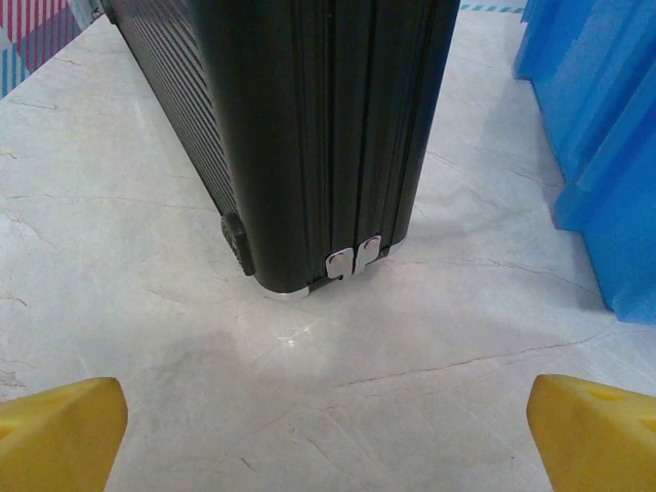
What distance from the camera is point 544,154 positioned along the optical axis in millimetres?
224

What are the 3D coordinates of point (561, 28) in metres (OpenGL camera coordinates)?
(0.131, 0.120, -0.219)

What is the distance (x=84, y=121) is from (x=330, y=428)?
23.4cm

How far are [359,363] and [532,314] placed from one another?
7.4cm

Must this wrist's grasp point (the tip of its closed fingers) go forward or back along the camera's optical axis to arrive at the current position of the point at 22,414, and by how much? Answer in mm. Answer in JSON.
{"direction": "back", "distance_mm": 21}

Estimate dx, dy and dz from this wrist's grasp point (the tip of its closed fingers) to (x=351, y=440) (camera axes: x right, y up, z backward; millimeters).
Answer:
(9, -29, -41)

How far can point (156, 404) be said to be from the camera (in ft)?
0.464

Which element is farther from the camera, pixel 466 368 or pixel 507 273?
pixel 507 273

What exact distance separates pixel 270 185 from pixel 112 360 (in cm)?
10.0

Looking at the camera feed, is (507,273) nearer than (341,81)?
No

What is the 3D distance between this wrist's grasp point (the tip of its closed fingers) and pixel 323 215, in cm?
5.4

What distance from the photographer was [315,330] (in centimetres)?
15.9

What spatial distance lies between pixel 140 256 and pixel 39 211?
0.067 metres

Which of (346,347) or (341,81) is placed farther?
(346,347)

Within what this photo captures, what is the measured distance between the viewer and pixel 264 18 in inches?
2.92

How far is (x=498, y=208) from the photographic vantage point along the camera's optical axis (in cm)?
19.8

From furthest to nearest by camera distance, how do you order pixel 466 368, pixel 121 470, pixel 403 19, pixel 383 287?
pixel 383 287 > pixel 466 368 > pixel 121 470 > pixel 403 19

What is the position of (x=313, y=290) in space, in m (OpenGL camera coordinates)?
(-0.004, -0.016, -0.153)

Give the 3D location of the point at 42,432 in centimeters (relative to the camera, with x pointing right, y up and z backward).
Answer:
(-4.8, -3.1, -6.8)

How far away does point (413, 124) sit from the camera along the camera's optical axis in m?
0.114

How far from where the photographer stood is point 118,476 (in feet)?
0.418

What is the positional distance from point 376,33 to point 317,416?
0.118m

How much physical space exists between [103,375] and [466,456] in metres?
0.131

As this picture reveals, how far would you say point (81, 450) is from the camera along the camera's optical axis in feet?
0.255

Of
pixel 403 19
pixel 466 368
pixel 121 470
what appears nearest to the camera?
pixel 403 19

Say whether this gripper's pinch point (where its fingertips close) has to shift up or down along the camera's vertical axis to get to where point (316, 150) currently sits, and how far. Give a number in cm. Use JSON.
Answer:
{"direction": "up", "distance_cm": 6.0}

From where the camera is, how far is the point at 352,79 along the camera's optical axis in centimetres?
9.2
